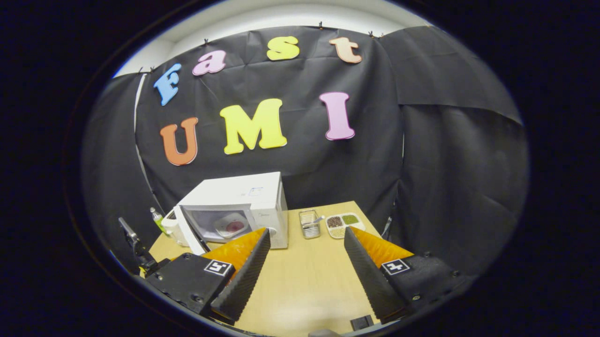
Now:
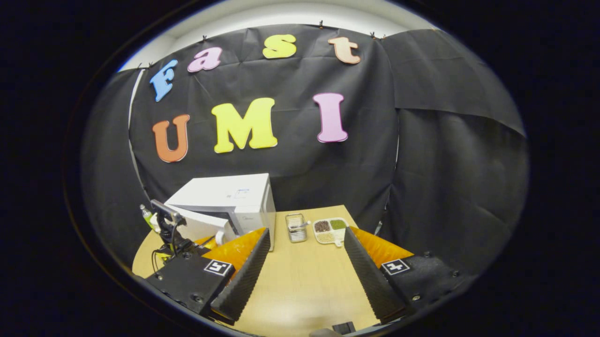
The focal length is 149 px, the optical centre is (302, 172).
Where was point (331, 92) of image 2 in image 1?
[336, 91]
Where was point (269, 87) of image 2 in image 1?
[275, 88]
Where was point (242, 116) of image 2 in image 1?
[250, 117]
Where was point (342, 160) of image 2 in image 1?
[350, 157]
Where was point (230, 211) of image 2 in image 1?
[246, 208]
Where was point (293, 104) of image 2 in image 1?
[300, 104]
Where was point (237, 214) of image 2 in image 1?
[253, 211]
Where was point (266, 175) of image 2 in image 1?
[278, 173]
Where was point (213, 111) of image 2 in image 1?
[221, 113]
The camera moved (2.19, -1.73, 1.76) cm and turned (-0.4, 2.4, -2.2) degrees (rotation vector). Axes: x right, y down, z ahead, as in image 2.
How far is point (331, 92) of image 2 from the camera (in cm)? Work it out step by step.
Match in image 1: (336, 91)
Lens distortion: too large to triangulate
Depth by eye: about 67.7 cm
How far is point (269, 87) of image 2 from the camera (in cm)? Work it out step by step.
Match in image 1: (275, 88)
Lens distortion: too large to triangulate
Depth by eye: about 65.1 cm
